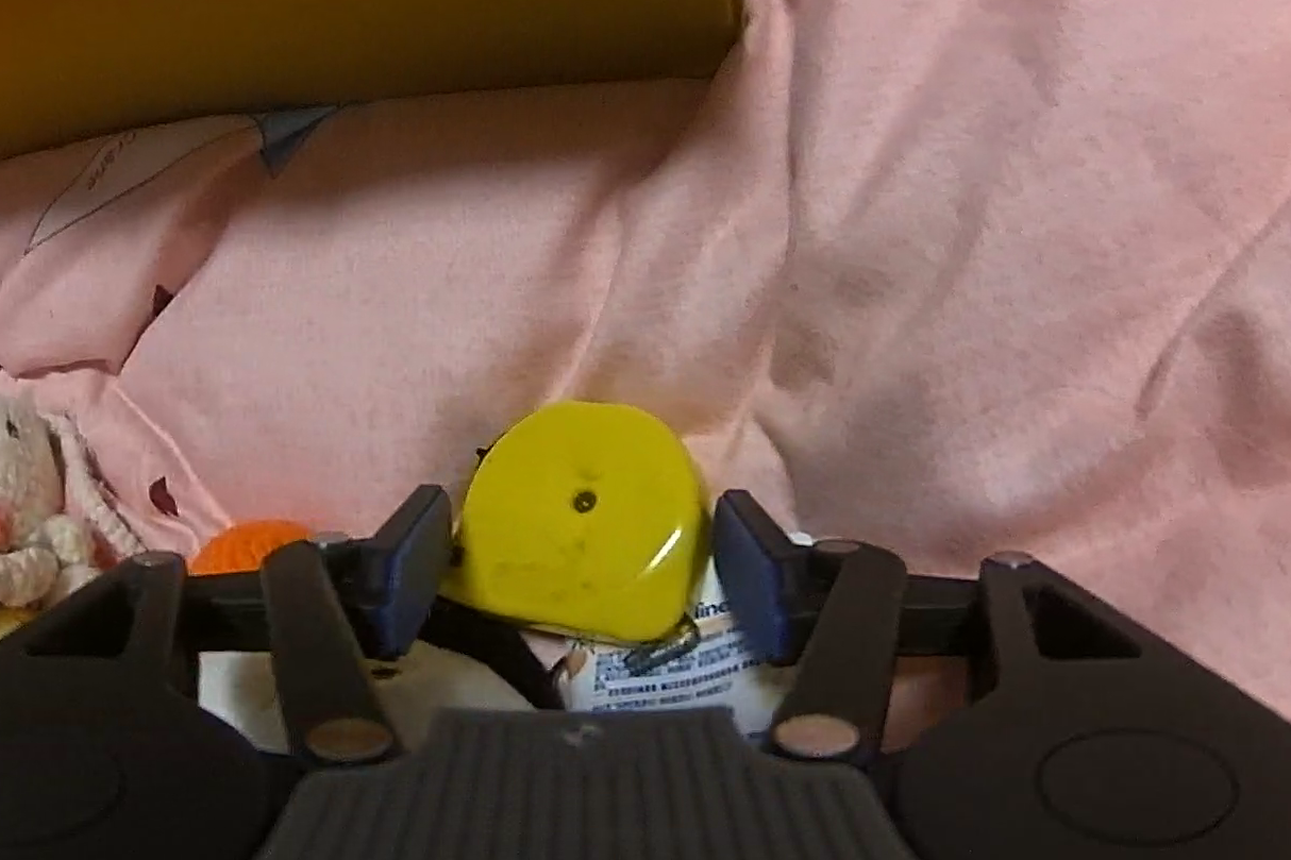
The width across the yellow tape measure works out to 42 mm.
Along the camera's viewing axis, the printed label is 115 mm out.
